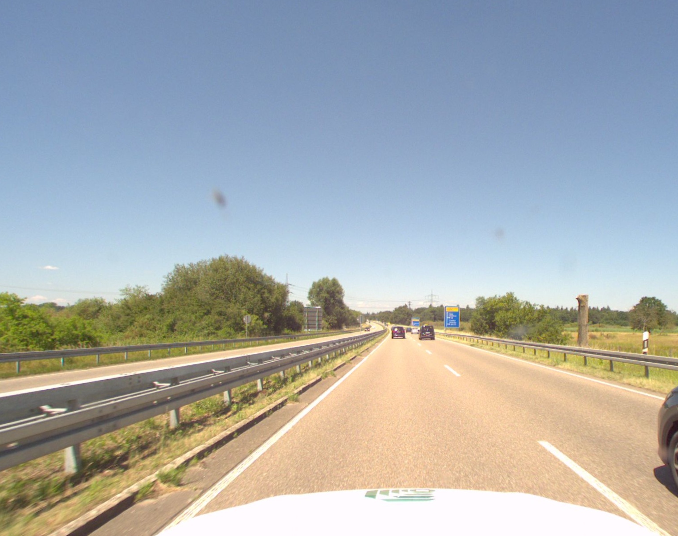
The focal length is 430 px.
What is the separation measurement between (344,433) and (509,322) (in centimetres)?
4050

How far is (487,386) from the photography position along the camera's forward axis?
10.3 meters

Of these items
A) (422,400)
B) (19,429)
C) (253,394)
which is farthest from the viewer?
(253,394)

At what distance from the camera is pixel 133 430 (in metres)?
6.21

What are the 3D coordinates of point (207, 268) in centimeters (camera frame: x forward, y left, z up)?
(5359, 1502, -41)

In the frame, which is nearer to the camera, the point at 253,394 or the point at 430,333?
the point at 253,394

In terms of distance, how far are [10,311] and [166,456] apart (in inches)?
888

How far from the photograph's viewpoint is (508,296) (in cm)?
5134

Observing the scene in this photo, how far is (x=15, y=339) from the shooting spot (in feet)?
68.9

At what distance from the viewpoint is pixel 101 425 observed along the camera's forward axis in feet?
15.1

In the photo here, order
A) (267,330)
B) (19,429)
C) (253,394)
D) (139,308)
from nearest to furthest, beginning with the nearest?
(19,429), (253,394), (139,308), (267,330)

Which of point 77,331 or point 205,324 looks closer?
point 77,331

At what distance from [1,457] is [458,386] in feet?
29.9

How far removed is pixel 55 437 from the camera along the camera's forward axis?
4025 millimetres

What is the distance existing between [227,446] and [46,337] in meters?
20.5

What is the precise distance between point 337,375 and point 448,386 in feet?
14.8

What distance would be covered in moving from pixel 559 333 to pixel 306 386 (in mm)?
32564

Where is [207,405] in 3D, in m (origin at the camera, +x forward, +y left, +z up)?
(7.93, 2.34, -2.48)

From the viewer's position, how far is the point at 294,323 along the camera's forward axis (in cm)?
7252

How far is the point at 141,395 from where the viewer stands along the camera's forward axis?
17.2 ft

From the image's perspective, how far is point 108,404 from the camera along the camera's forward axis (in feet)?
15.4

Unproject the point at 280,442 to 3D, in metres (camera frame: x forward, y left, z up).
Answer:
(5.69, 0.77, -2.32)
